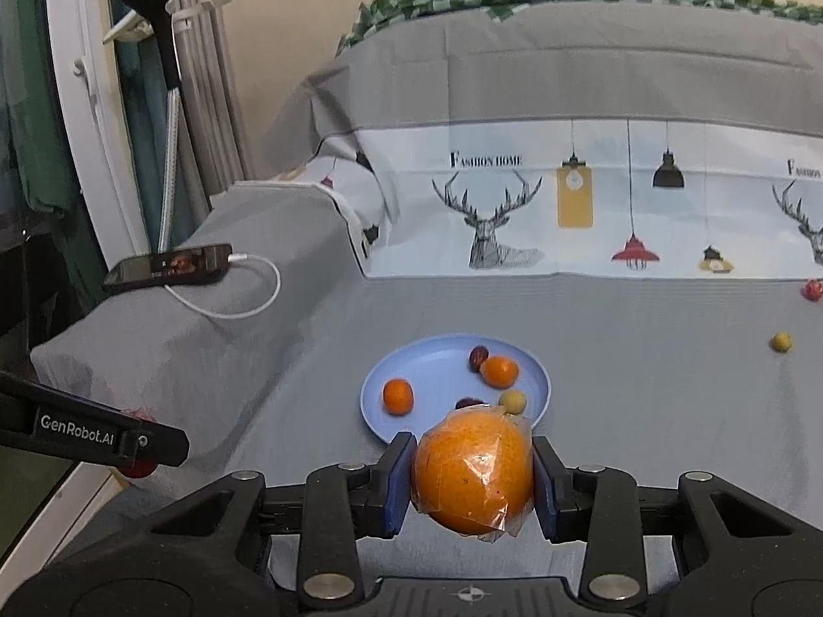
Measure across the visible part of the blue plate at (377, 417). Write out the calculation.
Actual span ≈ 19.9 cm
Edge pixels: (360, 394), (548, 376)
Span in pixels = √((548 − 360)² + (394 − 376)²) = 189 px
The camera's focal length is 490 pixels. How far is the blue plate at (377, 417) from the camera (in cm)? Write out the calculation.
Distance = focal length × actual span / span in pixels = 490 × 19.9 / 189 = 51.6 cm
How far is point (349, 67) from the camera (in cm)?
78.4
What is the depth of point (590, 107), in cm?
74.3
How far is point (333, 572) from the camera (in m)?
0.061
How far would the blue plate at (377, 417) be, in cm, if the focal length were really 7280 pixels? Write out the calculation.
Distance = focal length × actual span / span in pixels = 7280 × 19.9 / 189 = 766.5 cm
